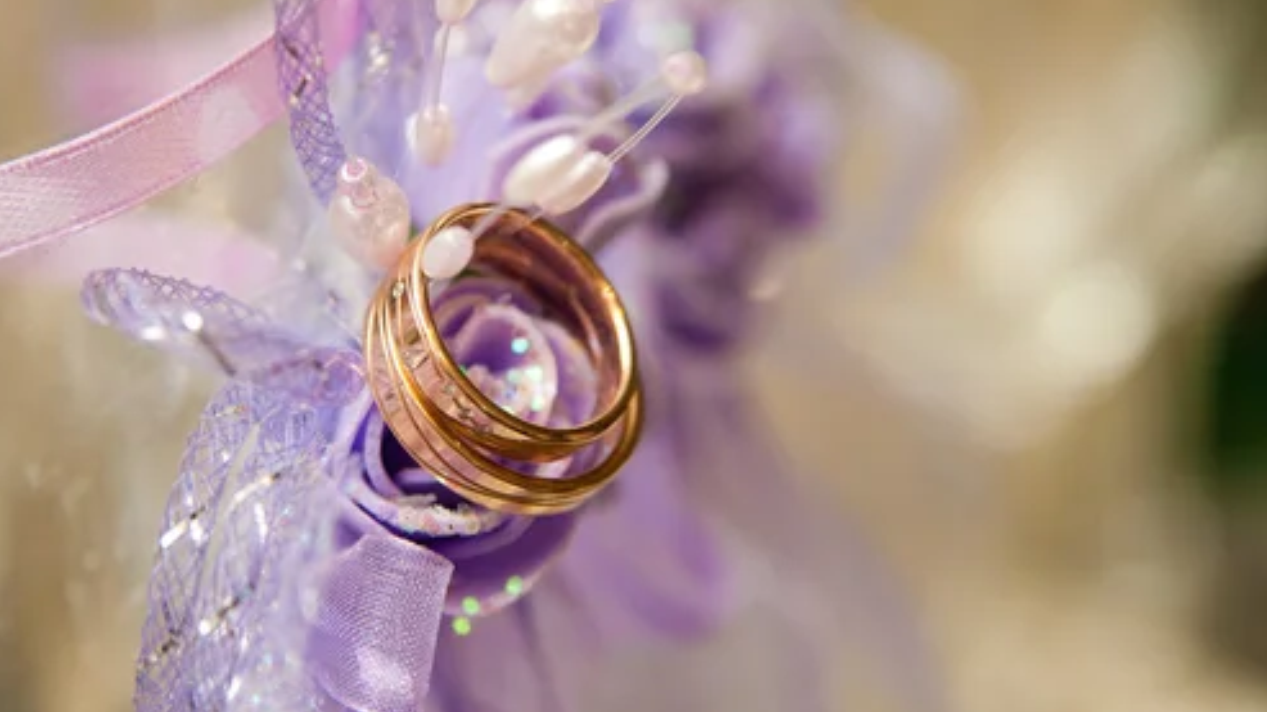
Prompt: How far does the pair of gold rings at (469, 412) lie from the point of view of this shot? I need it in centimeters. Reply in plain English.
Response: The distance between the lens and the pair of gold rings at (469, 412) is 16.2 centimeters.

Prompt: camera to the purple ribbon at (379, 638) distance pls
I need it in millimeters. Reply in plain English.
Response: From the lens, the purple ribbon at (379, 638) is about 169 millimeters away.

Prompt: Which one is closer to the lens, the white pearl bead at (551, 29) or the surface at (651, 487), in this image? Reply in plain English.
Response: In the depth comparison of the white pearl bead at (551, 29) and the surface at (651, 487), the closer one is the white pearl bead at (551, 29).

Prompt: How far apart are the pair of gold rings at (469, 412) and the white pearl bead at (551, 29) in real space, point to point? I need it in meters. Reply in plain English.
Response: The direct distance between the pair of gold rings at (469, 412) and the white pearl bead at (551, 29) works out to 0.034 meters.

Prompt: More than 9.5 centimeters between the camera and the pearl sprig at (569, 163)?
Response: yes

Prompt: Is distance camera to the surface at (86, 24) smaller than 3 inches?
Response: no

